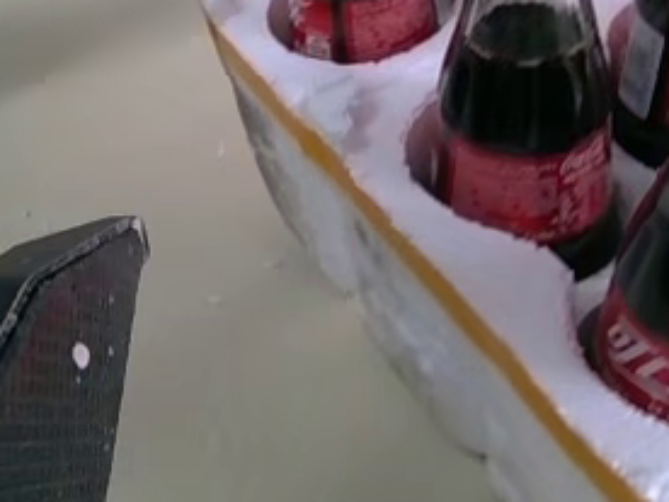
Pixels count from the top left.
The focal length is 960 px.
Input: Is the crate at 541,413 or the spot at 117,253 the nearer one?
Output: The spot at 117,253, it seems.
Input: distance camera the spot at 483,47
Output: I'd say 0.235 m.
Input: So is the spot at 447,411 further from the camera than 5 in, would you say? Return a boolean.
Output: True
